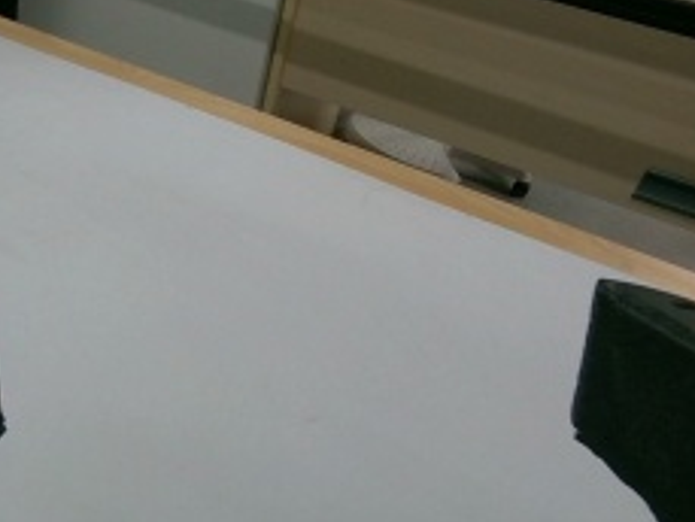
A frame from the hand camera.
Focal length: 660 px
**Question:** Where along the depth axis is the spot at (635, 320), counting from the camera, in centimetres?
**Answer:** ~9.4 cm.

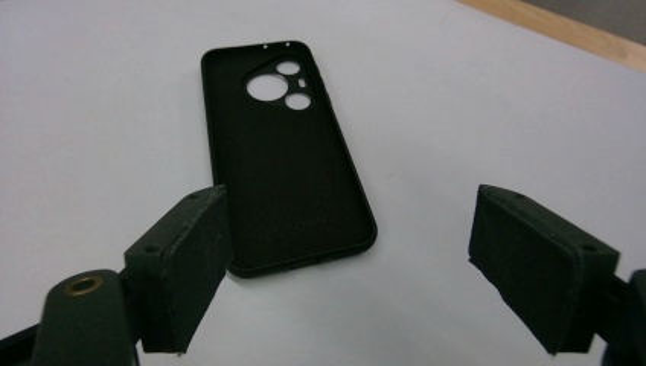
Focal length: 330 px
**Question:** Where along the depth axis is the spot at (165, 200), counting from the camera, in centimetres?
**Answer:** ~18.1 cm.

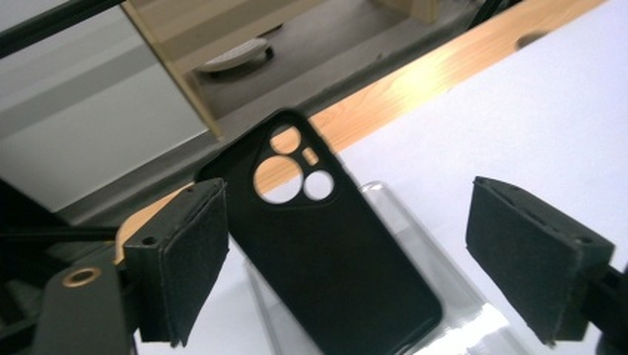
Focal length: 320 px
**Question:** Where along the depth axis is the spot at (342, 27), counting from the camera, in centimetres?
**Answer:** ~176.3 cm.

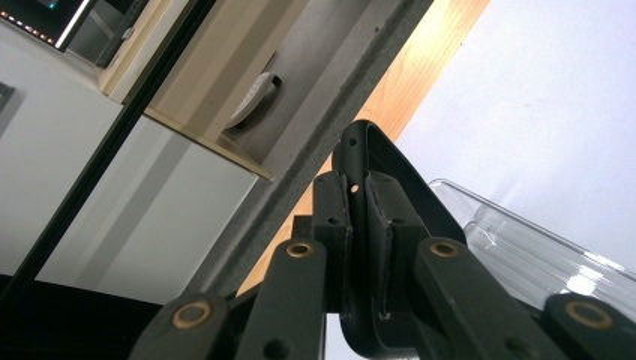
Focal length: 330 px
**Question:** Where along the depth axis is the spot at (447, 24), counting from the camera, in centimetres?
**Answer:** ~38.9 cm.

